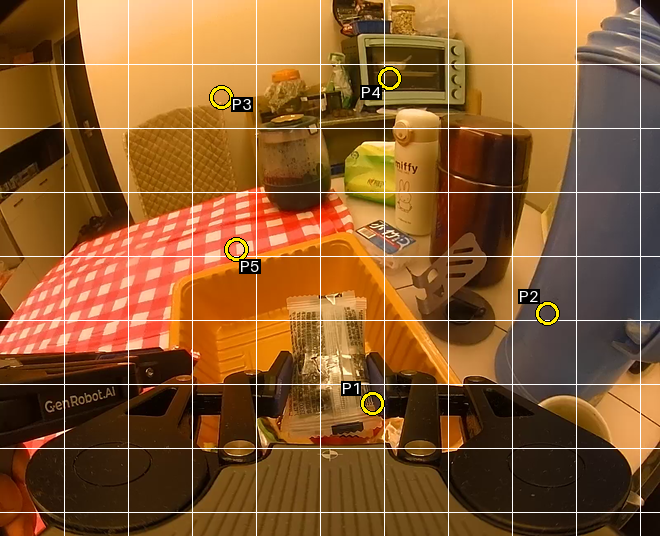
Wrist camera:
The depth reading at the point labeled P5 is 46.3 cm.
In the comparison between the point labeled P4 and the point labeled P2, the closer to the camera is the point labeled P2.
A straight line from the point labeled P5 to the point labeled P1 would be 39.3 cm long.
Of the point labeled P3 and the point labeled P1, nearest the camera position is the point labeled P1.
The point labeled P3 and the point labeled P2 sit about 136.7 cm from each other.
